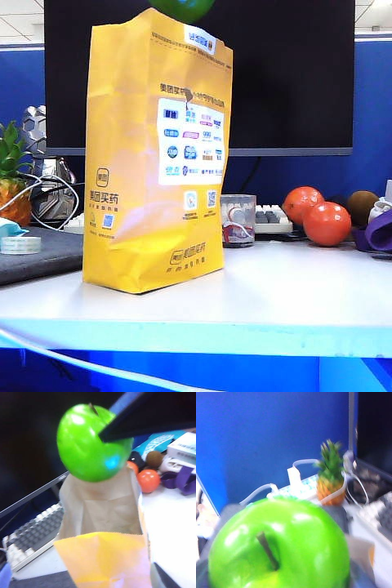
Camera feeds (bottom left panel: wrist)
left/right distance from the fingertips to the yellow paper bag at (102,555)
Report lengths in cm.
Answer:
1.4 cm to the right
Estimate how far from the lens the green apple at (87,443) is.
A) 30.2 cm
B) 9.1 cm
C) 16.6 cm
D) 55.0 cm
Answer:
C) 16.6 cm
How far to go forward till I'm level with the yellow paper bag at (102,555)?
A) 7.8 cm
B) 4.9 cm
C) 3.1 cm
D) 1.9 cm
Answer:
A) 7.8 cm
